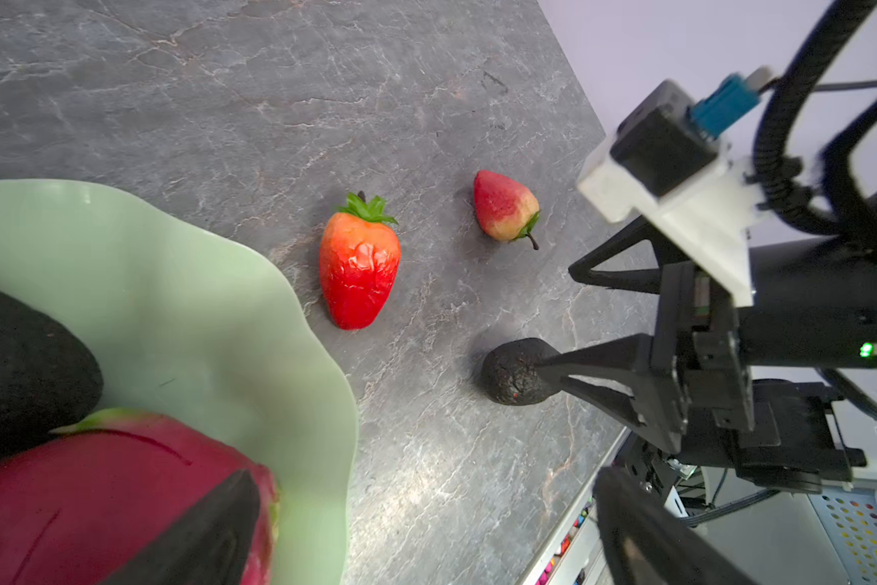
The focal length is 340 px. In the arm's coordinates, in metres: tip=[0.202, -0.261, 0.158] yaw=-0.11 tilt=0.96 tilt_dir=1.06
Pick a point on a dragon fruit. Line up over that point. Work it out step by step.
Dragon fruit: at (86, 486)
Going straight down, the gripper lands at: (327, 474)
Offset right in the picture: about -0.084 m
Offset up in the picture: about 0.001 m
Picture right, in the arm's axes = (cos(yaw), sin(yaw)) = (cos(-0.11), sin(-0.11)) = (0.994, -0.110)
Picture up, in the arm's axes = (-sin(yaw), cos(yaw)) = (0.110, 0.994)
Move = offset right * picture right + offset up * picture up = -0.084 * (0.994, -0.110) + 0.001 * (0.110, 0.994) = (-0.083, 0.010) m
Target = tip + move = (0.202, -0.261) + (-0.083, 0.010) = (0.119, -0.251) m
Distance to move = sqrt((-0.083)^2 + 0.010^2) = 0.084 m
Lined up to begin with (within 0.02 m)? 0.084 >= 0.02, so no
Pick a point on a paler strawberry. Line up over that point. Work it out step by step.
Paler strawberry: at (504, 207)
Going straight down, the gripper lands at: (327, 474)
Offset right in the picture: about 0.148 m
Offset up in the picture: about 0.201 m
Picture right, in the arm's axes = (cos(yaw), sin(yaw)) = (cos(-0.11), sin(-0.11)) = (0.994, -0.110)
Picture up, in the arm's axes = (-sin(yaw), cos(yaw)) = (0.110, 0.994)
Move = offset right * picture right + offset up * picture up = 0.148 * (0.994, -0.110) + 0.201 * (0.110, 0.994) = (0.169, 0.184) m
Target = tip + move = (0.202, -0.261) + (0.169, 0.184) = (0.371, -0.077) m
Distance to move = sqrt(0.169^2 + 0.184^2) = 0.250 m
Lined up to begin with (within 0.02 m)? 0.250 >= 0.02, so no
